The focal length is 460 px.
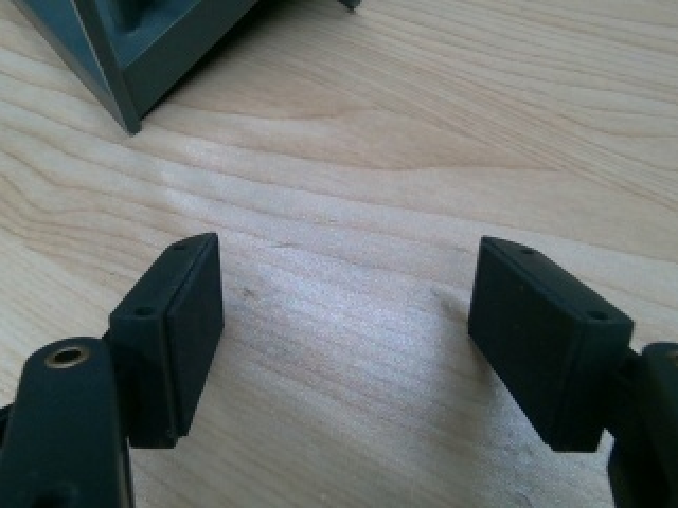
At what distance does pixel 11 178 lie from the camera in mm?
122

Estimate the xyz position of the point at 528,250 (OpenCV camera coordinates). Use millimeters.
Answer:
(35, -1, 89)

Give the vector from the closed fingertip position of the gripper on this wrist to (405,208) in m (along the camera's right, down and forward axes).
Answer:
(0.016, -0.019, 0.011)

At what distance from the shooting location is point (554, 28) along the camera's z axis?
0.547 ft

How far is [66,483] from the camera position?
0.142 feet

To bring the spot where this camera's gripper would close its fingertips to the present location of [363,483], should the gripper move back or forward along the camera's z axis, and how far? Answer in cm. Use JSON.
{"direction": "back", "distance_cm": 2.1}

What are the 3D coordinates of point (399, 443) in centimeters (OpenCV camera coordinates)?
(1.2, 3.9, 9.5)

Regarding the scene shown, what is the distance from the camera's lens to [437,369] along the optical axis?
10.3 cm

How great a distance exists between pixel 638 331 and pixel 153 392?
0.352 feet

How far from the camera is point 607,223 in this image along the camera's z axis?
0.413 feet

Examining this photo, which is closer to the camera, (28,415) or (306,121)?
(28,415)

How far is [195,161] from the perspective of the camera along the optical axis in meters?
0.128

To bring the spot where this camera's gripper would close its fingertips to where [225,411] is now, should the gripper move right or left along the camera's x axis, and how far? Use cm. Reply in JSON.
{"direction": "left", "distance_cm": 2.6}

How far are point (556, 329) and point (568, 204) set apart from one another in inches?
2.67

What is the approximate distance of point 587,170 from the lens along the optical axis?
0.135 m

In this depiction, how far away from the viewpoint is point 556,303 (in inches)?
2.84

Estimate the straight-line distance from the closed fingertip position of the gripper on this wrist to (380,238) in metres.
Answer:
0.015

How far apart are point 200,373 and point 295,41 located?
12.3cm

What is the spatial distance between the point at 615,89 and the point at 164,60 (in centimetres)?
14.0

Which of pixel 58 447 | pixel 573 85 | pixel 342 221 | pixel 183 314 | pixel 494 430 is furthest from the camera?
pixel 573 85

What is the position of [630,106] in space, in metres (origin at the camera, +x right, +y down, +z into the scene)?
(0.091, -0.046, 0.149)

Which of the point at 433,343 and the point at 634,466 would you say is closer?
the point at 634,466

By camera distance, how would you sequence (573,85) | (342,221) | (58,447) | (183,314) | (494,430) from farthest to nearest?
(573,85) → (342,221) → (494,430) → (183,314) → (58,447)

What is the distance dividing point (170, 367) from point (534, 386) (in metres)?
0.058

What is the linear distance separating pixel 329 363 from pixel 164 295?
4.6 cm

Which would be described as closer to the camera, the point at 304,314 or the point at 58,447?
the point at 58,447

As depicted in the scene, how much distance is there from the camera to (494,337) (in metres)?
0.088
